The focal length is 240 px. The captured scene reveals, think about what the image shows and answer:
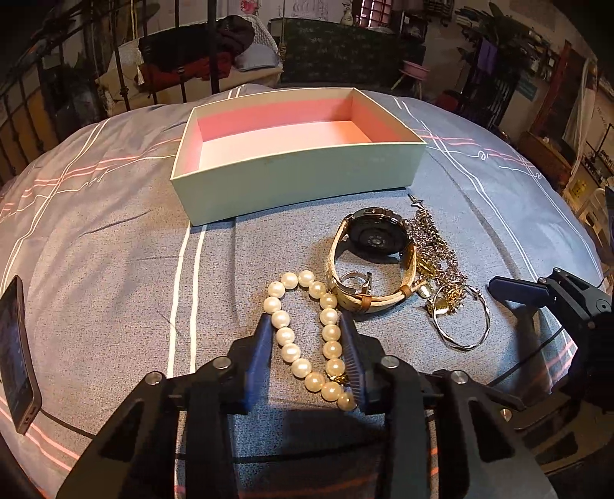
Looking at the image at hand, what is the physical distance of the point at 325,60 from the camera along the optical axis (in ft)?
5.761

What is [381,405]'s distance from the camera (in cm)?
6.4

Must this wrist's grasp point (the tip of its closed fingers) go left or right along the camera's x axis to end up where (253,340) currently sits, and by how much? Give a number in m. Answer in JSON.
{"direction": "left", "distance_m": 0.022}

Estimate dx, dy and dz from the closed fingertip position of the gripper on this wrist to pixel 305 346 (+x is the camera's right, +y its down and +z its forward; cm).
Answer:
(-0.1, 1.2, -1.2)

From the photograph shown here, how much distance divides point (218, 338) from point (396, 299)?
0.101m

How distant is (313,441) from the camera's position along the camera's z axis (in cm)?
8.7

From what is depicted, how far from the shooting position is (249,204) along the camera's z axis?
0.170 m

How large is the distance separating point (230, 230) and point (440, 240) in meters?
0.168

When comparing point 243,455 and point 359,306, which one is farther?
point 359,306

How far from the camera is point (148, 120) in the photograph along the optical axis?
29.6 cm

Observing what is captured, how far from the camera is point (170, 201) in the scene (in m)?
0.185

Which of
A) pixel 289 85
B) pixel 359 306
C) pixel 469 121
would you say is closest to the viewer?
pixel 359 306

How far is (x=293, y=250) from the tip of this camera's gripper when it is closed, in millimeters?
50

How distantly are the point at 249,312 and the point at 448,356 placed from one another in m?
0.123

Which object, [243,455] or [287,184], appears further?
[287,184]

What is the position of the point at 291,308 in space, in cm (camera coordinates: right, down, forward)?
(-0.9, 2.8, 13.2)

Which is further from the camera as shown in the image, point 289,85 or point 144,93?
point 289,85

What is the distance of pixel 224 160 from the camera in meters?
0.221

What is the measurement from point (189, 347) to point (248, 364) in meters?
0.058

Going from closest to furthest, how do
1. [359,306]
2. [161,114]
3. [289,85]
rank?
[359,306] → [161,114] → [289,85]

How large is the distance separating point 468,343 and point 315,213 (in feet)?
0.479

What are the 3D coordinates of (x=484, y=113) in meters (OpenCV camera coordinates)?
(1.746, -1.429, 1.477)

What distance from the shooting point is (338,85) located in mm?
1939

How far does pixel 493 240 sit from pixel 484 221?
25 mm

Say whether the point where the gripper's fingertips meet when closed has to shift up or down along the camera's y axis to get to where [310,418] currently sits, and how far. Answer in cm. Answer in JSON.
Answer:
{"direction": "down", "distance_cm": 4.3}

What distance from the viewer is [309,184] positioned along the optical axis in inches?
6.71

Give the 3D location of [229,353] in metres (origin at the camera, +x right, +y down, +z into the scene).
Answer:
(-0.031, 0.038, 0.086)
